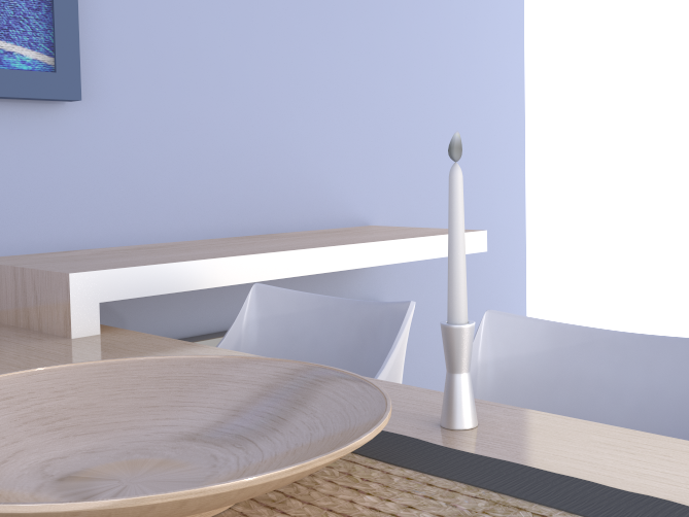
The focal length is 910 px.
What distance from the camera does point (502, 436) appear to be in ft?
3.41

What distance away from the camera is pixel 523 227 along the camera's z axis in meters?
3.56

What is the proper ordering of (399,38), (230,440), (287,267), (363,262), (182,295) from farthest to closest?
(399,38) → (182,295) → (363,262) → (287,267) → (230,440)

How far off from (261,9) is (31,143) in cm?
79

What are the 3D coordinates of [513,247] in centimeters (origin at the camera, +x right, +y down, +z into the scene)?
(65, -4, 352)

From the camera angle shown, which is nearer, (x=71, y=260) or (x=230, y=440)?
(x=230, y=440)

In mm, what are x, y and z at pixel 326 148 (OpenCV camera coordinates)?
(-53, -336, 2790)

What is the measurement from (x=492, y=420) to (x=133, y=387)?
1.40 feet

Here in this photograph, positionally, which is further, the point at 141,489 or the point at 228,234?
the point at 228,234

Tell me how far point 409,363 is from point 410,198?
1.84ft

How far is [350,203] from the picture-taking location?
2.87 meters

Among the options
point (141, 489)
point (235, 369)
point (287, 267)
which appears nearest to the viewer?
point (141, 489)

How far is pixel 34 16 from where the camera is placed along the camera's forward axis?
204 cm

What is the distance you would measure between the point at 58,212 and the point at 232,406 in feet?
4.30

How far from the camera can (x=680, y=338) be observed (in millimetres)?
1296

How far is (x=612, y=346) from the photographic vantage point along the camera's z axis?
1.38 meters

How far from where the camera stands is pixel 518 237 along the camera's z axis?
354 cm

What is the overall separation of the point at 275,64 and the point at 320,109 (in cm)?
22

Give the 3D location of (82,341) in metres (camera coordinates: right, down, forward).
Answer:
(-0.48, 0.15, 1.70)

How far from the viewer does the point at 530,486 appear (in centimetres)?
87

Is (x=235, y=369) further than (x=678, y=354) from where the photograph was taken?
No

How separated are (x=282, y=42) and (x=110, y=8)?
558 millimetres

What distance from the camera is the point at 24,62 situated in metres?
2.03
